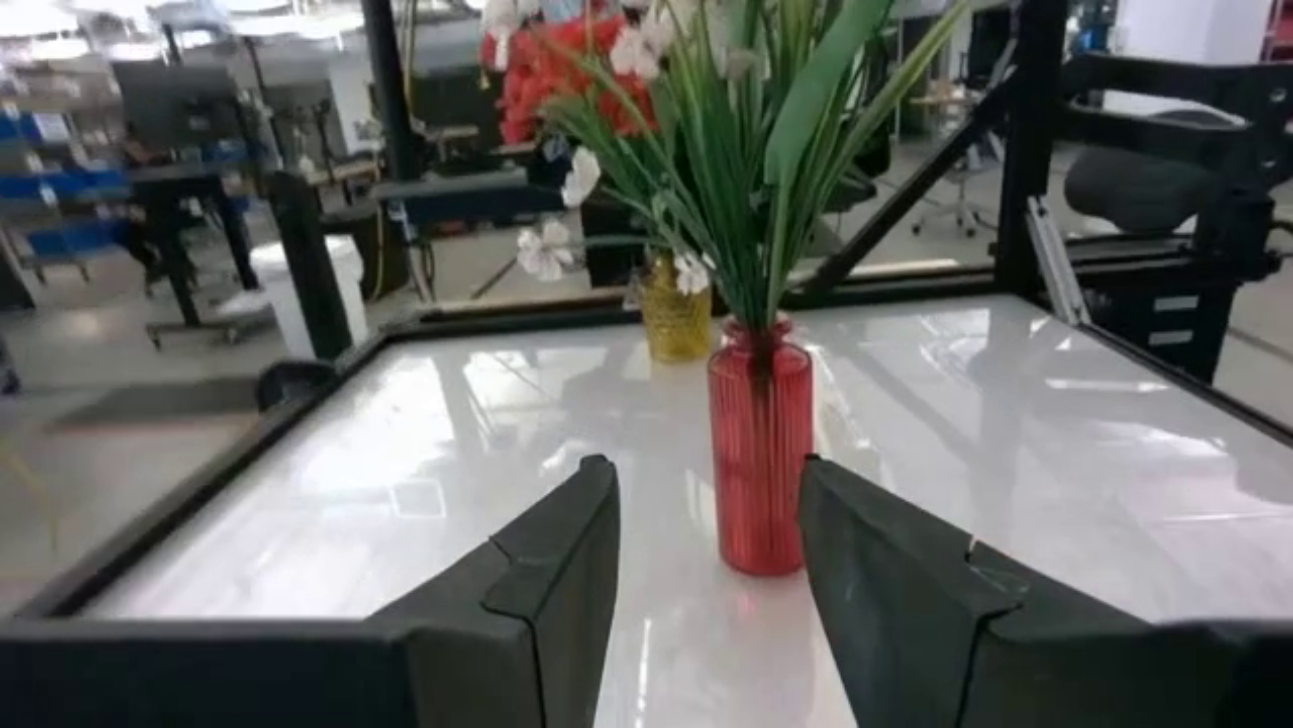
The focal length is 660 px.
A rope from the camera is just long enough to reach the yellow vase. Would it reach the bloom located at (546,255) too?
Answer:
yes
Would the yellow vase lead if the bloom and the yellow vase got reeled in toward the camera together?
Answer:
no
